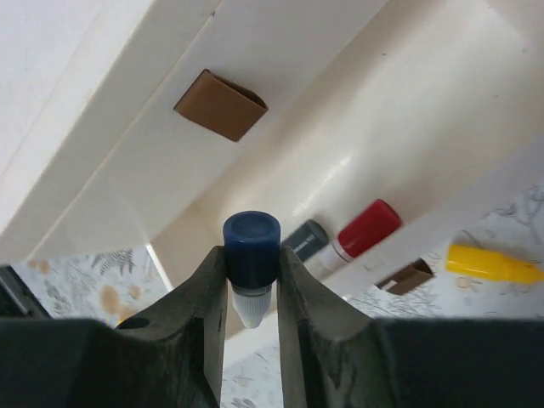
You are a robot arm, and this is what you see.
Input: To wedge a folded napkin into the gap between the blue cap at column 252, row 229 and the yellow tube, which side of the yellow tube should it go against, from the camera's view: right or left?
Output: left
Input: If this photo were flipped horizontally, which side would the yellow tube be on, right or left?
Output: left
